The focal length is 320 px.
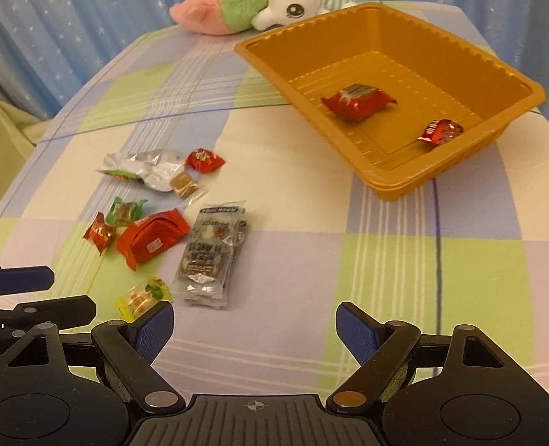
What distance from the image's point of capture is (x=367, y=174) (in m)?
0.19

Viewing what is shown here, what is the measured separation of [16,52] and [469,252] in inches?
60.16

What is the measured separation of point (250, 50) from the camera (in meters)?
0.34

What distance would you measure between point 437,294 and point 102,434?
210mm

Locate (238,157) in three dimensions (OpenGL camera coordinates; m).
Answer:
(-0.036, 0.066, -0.319)

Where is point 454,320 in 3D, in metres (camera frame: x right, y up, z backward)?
(0.121, -0.064, -0.183)

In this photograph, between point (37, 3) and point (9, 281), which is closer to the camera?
point (9, 281)

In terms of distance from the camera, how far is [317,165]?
0.29 m

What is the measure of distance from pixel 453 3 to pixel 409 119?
51.8 centimetres

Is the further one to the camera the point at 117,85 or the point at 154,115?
the point at 117,85

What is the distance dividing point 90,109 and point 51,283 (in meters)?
0.43

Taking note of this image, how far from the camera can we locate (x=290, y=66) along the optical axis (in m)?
0.36

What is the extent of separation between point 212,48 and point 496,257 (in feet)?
1.78

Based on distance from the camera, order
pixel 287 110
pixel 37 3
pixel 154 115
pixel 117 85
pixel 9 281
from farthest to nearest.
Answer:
pixel 37 3 > pixel 117 85 > pixel 154 115 > pixel 287 110 > pixel 9 281

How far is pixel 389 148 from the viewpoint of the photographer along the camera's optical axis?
279 mm

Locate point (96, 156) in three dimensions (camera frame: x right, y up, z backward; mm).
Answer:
(-247, 95, -394)

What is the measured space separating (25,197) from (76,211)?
0.546 feet

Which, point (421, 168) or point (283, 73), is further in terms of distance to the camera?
point (283, 73)

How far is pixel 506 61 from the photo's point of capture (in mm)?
627

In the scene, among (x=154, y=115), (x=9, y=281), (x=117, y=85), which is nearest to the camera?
(x=9, y=281)

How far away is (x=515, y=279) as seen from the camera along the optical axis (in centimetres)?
18.4

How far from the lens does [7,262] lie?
0.32m

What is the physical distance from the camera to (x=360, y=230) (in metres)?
0.24
